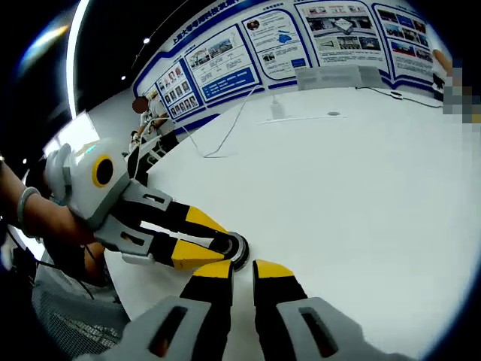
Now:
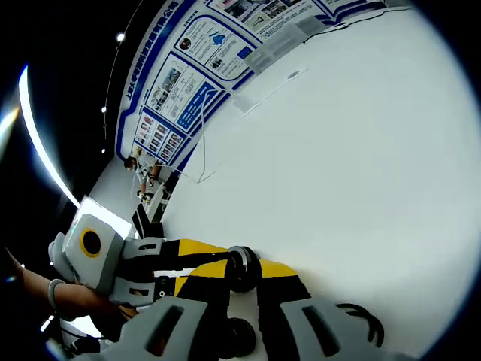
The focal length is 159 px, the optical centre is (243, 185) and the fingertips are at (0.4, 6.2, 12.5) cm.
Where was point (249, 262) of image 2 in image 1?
[244, 251]
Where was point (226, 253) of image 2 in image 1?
[226, 235]
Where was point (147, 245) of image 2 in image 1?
[154, 197]
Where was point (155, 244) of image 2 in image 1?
[163, 200]
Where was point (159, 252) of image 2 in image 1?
[166, 209]
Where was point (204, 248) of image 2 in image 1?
[210, 223]
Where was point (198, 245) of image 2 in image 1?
[206, 218]
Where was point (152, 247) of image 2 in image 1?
[158, 201]
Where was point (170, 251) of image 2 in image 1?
[176, 212]
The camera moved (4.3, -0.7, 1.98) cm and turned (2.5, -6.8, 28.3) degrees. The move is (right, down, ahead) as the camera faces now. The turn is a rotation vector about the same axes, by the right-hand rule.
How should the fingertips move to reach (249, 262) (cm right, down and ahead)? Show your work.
Same point in image 1: (244, 251)
Lens distortion: small
Corrected for the turn = (244, 251) rotated by (-2.5, 6.8, -28.3) degrees = (297, 247)
Disparity in x = 297 - 249 = 48 px
Pixels from centre = 297 - 243 = 54 px
Depth = (focal length · move right - pixels from centre · move ahead) / disparity = (159 · 4.3 - 54 · 1.98) / 48 = (683.7 - 106.92) / 48 = 576.78 / 48 = 12.0 cm
Right of the camera ≈ 0.5 cm
Down from the camera ≈ 6.3 cm
From the fingertips = (right, down, depth) - fingertips = (0.5, 6.3, 12.0) - (0.4, 6.2, 12.5) = (0.1, 0.1, -0.5) cm
Is that point where the fingertips would close? yes
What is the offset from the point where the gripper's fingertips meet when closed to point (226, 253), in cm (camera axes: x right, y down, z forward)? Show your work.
Same point in image 1: (226, 235)
Lens distortion: small
Corrected for the turn = (226, 235) rotated by (-2.5, 6.8, -28.3) degrees = (272, 240)
Disparity in x = 272 - 226 = 46 px
Pixels from centre = 272 - 243 = 29 px
Depth = (focal length · move right - pixels from centre · move ahead) / disparity = (159 · 4.3 - 29 · 1.98) / 46 = (683.7 - 57.42) / 46 = 626.28 / 46 = 13.6 cm
Right of the camera ≈ -1.5 cm
Down from the camera ≈ 6.1 cm
From the fingertips = (right, down, depth) - fingertips = (-1.5, 6.1, 13.6) - (0.4, 6.2, 12.5) = (-1.9, -0.1, 1.1) cm
Is that point where the fingertips would close? maybe
